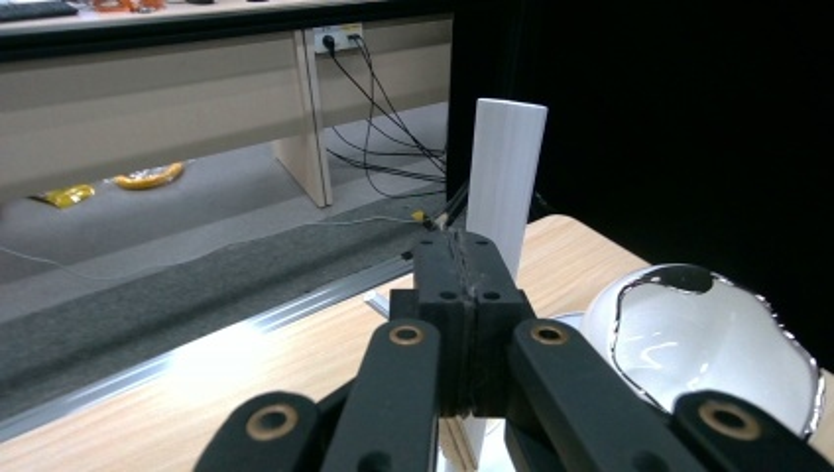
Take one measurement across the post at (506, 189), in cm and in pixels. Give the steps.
Actual span ~ 2.1 cm
Endpoints: (469, 184), (531, 193)
Span in the image = sqrt((531 - 469)**2 + (193 - 184)**2) = 63 px
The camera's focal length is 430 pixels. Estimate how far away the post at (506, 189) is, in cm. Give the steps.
Distance from the camera = focal length * actual span / span in the image = 430 * 2.1 / 63 = 14.3 cm
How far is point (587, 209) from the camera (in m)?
1.207
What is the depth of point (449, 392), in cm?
8.7
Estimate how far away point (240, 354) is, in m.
0.367
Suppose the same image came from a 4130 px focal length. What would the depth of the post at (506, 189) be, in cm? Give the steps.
Distance from the camera = focal length * actual span / span in the image = 4130 * 2.1 / 63 = 137.7 cm
